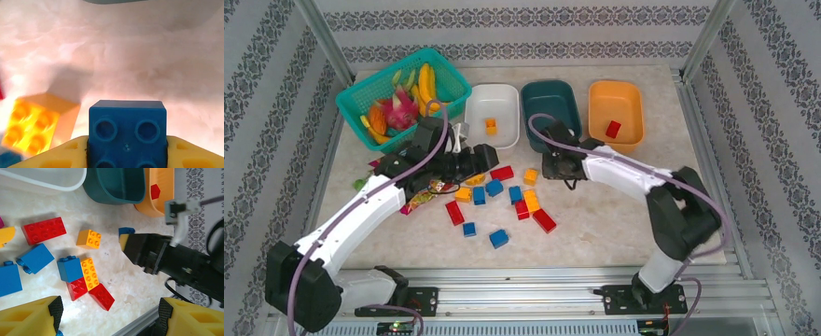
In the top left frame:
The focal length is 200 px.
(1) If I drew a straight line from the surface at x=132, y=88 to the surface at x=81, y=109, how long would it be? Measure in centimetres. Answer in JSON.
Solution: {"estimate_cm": 4.5}
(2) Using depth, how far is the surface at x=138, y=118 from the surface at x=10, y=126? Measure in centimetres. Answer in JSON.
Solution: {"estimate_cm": 9.3}
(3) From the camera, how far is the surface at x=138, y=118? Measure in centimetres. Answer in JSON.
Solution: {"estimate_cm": 7.8}
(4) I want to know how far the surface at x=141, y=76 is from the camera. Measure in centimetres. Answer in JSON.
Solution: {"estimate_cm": 15.2}
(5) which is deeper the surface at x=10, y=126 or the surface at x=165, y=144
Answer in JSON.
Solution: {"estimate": "surface at x=10, y=126"}
